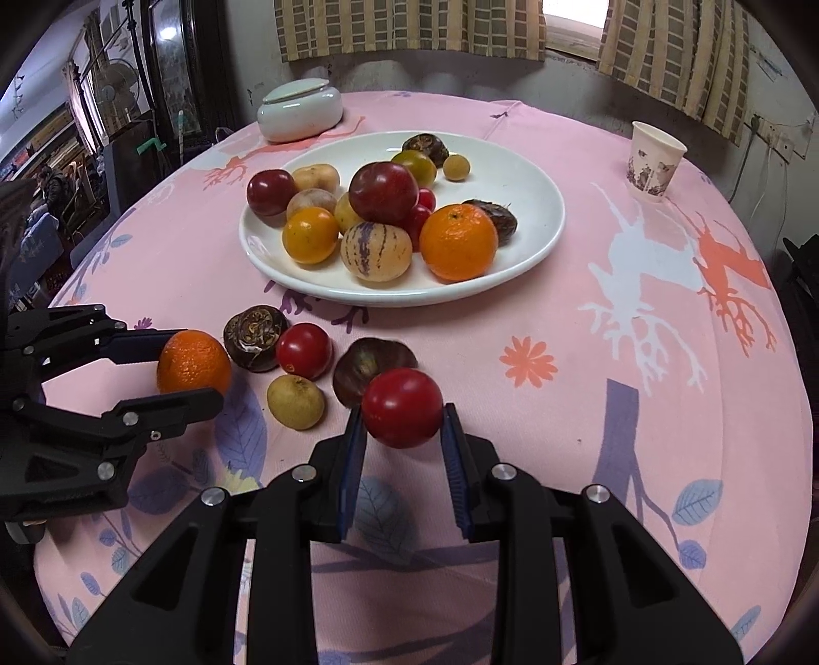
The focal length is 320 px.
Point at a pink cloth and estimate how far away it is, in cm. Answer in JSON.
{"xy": [649, 324], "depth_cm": 17.2}
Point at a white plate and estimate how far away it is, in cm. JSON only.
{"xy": [504, 178], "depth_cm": 26.3}
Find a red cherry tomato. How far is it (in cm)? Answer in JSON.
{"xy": [402, 405], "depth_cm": 10.6}
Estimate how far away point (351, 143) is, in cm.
29.4
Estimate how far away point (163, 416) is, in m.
0.101
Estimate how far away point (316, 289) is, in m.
0.156
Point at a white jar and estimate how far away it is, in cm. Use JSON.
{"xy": [305, 107], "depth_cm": 35.3}
